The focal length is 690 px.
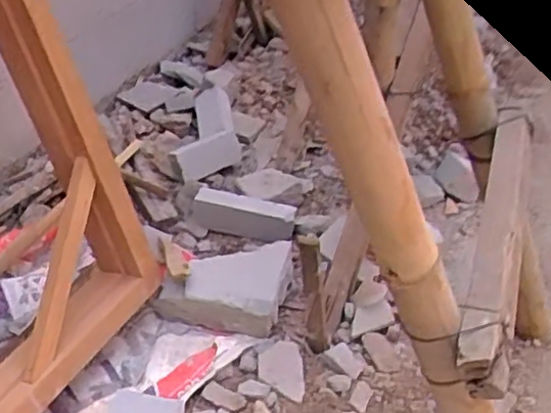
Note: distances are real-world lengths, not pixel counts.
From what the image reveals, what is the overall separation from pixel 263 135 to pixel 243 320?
64.1 cm

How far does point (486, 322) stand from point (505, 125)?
1.223 feet

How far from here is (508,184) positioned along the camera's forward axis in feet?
2.80

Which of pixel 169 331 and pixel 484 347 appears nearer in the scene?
pixel 484 347

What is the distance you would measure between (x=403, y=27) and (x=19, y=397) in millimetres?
895

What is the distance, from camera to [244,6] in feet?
6.77

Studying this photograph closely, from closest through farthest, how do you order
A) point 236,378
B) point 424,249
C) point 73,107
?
point 424,249, point 73,107, point 236,378

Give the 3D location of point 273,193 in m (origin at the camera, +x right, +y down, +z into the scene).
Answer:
(-0.005, -0.028, 1.516)

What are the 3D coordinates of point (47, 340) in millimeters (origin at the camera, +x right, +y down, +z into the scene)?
(-367, 216, 1086)

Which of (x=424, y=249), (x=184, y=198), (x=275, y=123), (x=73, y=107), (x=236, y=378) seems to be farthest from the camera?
(x=275, y=123)

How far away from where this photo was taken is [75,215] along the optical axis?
1151 mm

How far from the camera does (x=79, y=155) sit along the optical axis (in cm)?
109.6

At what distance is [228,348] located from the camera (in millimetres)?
1197

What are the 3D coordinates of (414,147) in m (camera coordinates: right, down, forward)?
(0.350, -0.148, 1.753)

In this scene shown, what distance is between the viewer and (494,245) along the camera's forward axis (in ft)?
2.56

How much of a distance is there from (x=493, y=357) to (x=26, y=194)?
1.20 m

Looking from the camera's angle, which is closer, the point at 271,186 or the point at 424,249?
the point at 424,249

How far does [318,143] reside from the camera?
5.897 ft

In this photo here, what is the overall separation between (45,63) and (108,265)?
38.3 cm

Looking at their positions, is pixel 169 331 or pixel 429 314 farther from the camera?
pixel 169 331

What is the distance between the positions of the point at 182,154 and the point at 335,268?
54.6cm

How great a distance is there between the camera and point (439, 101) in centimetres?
188.9

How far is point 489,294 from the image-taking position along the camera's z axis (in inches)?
28.37
